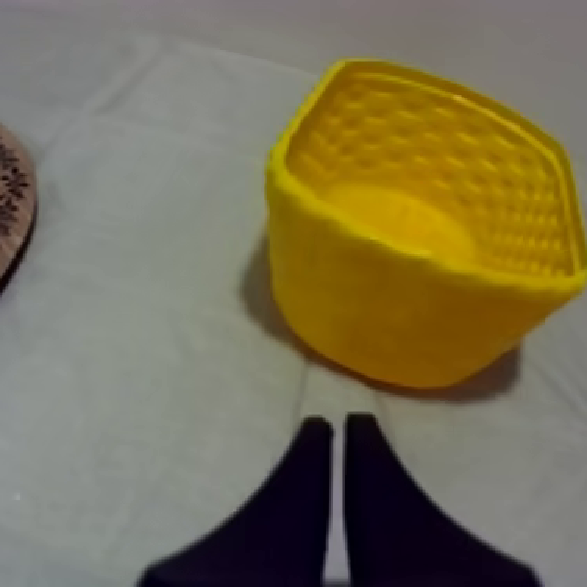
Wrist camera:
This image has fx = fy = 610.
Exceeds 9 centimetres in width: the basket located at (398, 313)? Yep.
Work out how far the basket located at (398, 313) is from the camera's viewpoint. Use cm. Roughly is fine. 29 centimetres.
